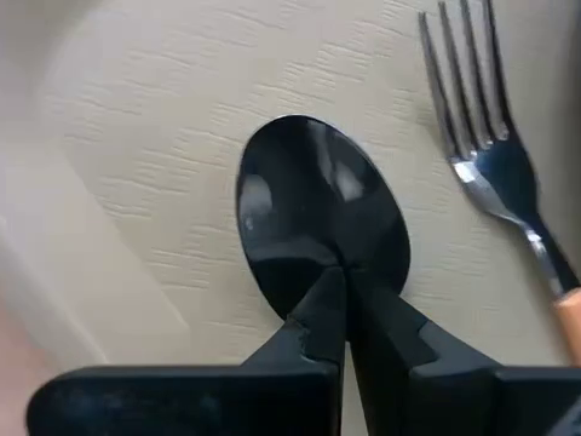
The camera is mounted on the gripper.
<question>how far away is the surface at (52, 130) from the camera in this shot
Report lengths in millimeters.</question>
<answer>about 97 millimeters</answer>
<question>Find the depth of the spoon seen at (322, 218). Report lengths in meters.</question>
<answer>about 0.097 meters</answer>
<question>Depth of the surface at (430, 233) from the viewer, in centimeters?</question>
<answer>about 10.0 centimeters</answer>
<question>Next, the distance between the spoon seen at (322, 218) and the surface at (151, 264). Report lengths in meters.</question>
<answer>about 0.044 meters</answer>
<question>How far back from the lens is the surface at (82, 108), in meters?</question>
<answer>about 0.097 meters</answer>
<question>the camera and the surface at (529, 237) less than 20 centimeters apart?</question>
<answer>yep</answer>
